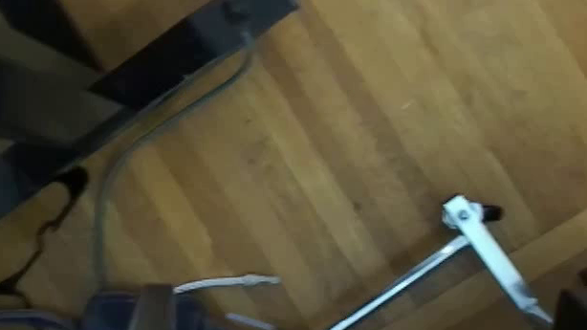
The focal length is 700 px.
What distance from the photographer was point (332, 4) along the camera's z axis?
3.723 ft

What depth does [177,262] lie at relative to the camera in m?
1.120

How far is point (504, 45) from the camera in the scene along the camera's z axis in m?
1.130

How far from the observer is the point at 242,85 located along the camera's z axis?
113.2 cm

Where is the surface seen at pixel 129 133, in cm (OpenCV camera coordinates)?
(-26.8, -5.1, 113.3)

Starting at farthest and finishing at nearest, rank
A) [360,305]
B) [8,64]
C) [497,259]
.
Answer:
1. [360,305]
2. [497,259]
3. [8,64]

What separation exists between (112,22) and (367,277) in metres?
0.586

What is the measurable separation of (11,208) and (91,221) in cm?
14.1

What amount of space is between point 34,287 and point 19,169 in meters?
0.226

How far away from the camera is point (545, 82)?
1128 mm

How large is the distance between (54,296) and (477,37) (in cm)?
79.1

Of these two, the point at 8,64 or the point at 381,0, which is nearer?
the point at 8,64

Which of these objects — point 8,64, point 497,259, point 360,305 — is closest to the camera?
point 8,64

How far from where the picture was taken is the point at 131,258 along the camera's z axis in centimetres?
112.4

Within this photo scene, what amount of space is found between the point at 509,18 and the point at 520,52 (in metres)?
0.054

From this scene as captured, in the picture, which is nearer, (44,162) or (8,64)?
(8,64)

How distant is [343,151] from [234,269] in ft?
0.837

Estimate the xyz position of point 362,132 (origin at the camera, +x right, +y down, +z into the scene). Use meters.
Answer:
(0.106, -0.049, 1.125)

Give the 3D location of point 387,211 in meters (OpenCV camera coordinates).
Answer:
(0.146, 0.075, 1.119)

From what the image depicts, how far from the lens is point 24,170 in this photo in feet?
3.361

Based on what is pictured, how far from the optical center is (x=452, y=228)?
1116 mm

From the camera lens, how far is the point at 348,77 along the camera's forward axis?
3.703ft
